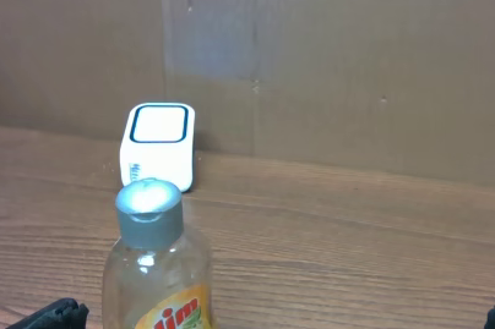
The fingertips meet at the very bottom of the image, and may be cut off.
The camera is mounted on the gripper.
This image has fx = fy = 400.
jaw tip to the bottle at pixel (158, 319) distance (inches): 5.4
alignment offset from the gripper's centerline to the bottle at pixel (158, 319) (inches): left 2.8, then down 3.2
